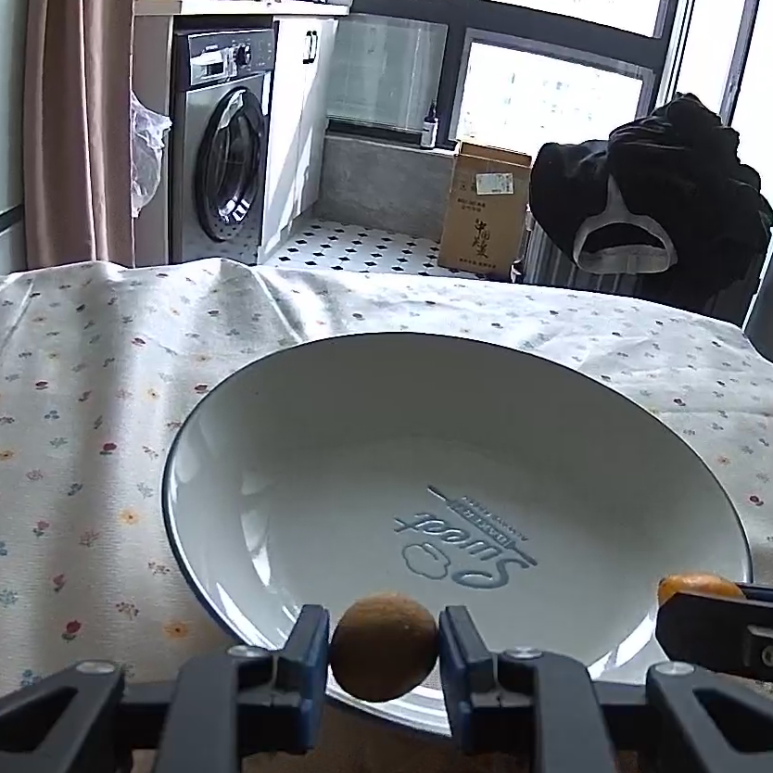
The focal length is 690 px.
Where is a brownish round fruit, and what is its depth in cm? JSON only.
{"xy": [383, 649], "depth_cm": 13.9}
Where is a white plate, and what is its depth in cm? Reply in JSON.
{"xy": [496, 481], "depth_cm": 28.7}
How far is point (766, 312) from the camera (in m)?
1.17
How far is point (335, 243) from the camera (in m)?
2.50
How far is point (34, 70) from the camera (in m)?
0.86
